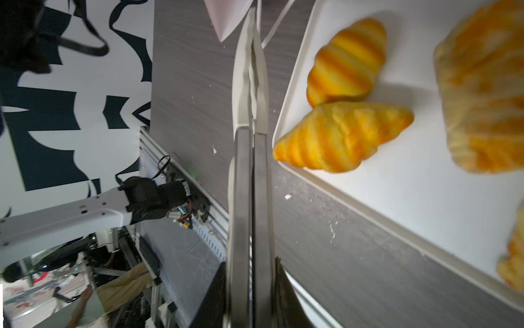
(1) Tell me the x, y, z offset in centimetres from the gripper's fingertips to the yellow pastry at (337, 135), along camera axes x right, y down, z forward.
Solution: (8.6, -7.8, 8.5)
